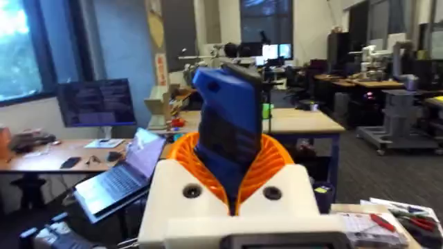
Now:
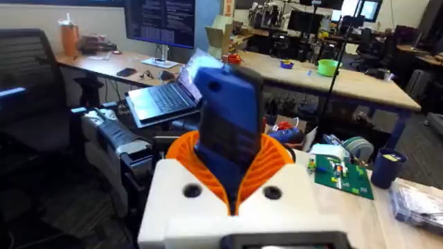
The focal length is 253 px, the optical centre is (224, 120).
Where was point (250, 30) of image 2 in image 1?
[188, 89]
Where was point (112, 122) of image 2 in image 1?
[66, 236]
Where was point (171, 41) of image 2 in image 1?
[112, 121]
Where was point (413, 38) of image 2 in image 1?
[326, 67]
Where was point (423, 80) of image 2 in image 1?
[344, 100]
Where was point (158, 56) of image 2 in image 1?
[101, 137]
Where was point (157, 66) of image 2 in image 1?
[102, 147]
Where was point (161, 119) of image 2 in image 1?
[115, 207]
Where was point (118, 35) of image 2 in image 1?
[54, 126]
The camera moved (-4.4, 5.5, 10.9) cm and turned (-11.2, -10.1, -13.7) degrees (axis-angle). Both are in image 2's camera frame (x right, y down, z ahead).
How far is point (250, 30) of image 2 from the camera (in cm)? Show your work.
In image 1: (188, 89)
Lens distortion: small
Corrected for the turn = (188, 89) rotated by (11.2, 10.1, 13.7) degrees = (247, 35)
Disparity in y = 35 - 30 = 5 px, too small to triangulate
Depth by eye: about 447.0 cm
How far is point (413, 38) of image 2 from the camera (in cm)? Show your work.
In image 1: (326, 67)
Lens distortion: small
Corrected for the turn = (326, 67) rotated by (11.2, 10.1, 13.7) degrees = (408, 41)
Disparity in x = 408 - 413 = -5 px, too small to triangulate
Depth by eye: about 609.4 cm
